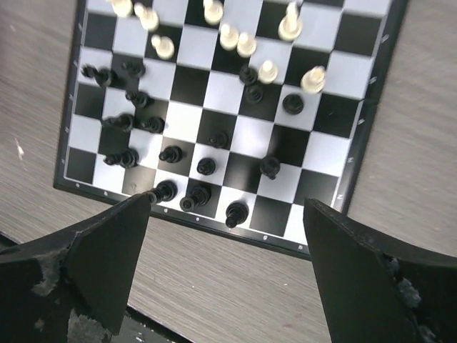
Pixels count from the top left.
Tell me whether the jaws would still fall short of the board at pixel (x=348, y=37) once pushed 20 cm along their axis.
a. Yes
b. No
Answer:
b
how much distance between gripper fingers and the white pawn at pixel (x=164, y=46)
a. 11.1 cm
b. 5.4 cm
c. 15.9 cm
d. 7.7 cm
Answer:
c
